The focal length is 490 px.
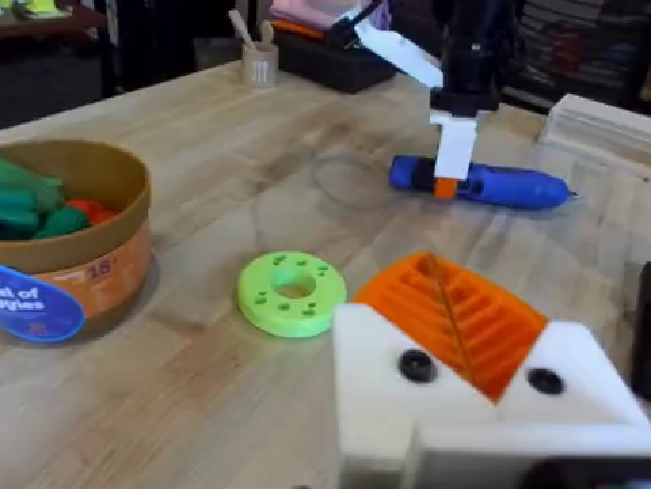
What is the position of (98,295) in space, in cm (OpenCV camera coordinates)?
(-15.2, 3.4, 32.5)

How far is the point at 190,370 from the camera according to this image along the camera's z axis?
13.45 inches

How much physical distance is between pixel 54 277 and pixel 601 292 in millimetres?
473

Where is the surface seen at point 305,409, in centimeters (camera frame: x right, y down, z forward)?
(-1.3, 11.0, 32.9)

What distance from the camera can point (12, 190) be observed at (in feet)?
1.04

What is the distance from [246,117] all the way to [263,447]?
1.718 ft

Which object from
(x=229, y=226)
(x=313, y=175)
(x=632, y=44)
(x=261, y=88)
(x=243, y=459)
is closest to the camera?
(x=243, y=459)

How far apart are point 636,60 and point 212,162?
1519 mm

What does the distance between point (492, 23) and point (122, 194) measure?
14.73 inches

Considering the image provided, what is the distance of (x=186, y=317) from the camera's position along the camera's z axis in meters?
0.38

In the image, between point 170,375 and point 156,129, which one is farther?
point 156,129

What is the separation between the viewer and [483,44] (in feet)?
1.60

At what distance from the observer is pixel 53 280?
29.6cm

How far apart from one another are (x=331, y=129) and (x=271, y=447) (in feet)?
1.68

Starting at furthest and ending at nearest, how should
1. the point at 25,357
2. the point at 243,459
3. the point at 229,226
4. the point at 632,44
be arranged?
the point at 632,44
the point at 229,226
the point at 25,357
the point at 243,459

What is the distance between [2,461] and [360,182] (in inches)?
17.53

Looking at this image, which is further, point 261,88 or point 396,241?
point 261,88

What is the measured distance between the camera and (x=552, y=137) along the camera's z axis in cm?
79.2

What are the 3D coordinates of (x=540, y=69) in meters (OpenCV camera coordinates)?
(0.718, -0.583, 1.689)

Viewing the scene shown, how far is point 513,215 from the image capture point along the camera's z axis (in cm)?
58.7

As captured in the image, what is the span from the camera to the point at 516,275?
49.0 cm

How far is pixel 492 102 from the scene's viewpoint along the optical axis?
0.51m

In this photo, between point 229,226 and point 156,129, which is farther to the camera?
point 156,129
